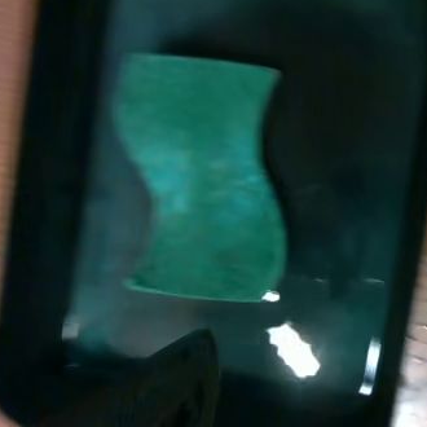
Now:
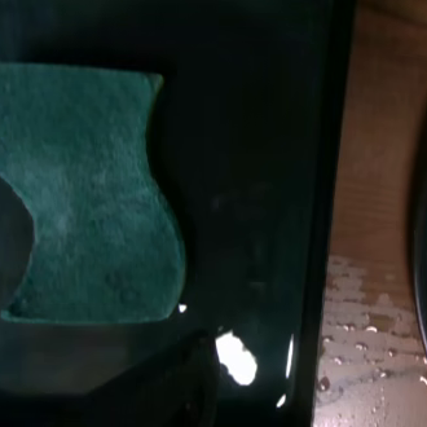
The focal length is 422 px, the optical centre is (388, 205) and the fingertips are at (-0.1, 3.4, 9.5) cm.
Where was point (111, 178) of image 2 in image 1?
[227, 165]
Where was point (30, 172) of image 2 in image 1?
[159, 155]
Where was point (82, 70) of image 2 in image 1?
[209, 63]
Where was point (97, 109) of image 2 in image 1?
[220, 99]
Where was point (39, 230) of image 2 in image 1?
[161, 209]
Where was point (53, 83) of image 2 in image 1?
[184, 74]
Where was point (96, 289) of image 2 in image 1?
[205, 267]
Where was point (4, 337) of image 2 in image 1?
[125, 302]
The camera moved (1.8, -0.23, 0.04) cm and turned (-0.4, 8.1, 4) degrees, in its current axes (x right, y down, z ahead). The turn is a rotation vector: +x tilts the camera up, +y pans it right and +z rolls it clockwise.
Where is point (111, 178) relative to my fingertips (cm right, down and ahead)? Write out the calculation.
In image 1: (227, 165)
Lens distortion: small
With the camera's turn undone = (227, 165) rotated by (0.4, -8.1, -4) degrees = (151, 173)
Disparity in x = 151 - 111 = 40 px
Pixels from centre = 151 - 388 = -237 px
Depth = (focal length × move right - pixels from centre × move ahead) / disparity = (422 × 1.8 - (-237) × 0.04) / 40 = (759.6 - (-9.48)) / 40 = 769.08 / 40 = 19.2 cm
Right of the camera ≈ -12.8 cm
Down from the camera ≈ -1.2 cm
From the fingertips = (right, down, depth) - fingertips = (-12.8, -1.2, 19.2) - (-0.1, 3.4, 9.5) = (-12.7, -4.6, 9.7) cm
Would closing now pinch that exact spot? no
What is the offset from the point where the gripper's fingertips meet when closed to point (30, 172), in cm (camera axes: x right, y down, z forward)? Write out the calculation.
In image 1: (159, 155)
Lens distortion: small
With the camera's turn undone = (159, 155) rotated by (0.4, -8.1, -4) degrees = (71, 167)
Disparity in x = 71 - 30 = 41 px
Pixels from centre = 71 - 388 = -317 px
Depth = (focal length × move right - pixels from centre × move ahead) / disparity = (422 × 1.8 - (-317) × 0.04) / 41 = (759.6 - (-12.68)) / 41 = 772.28 / 41 = 18.8 cm
Right of the camera ≈ -16.2 cm
Down from the camera ≈ -1.5 cm
From the fingertips = (right, down, depth) - fingertips = (-16.2, -1.5, 18.8) - (-0.1, 3.4, 9.5) = (-16.1, -4.9, 9.3) cm
Would closing now pinch that exact spot? no
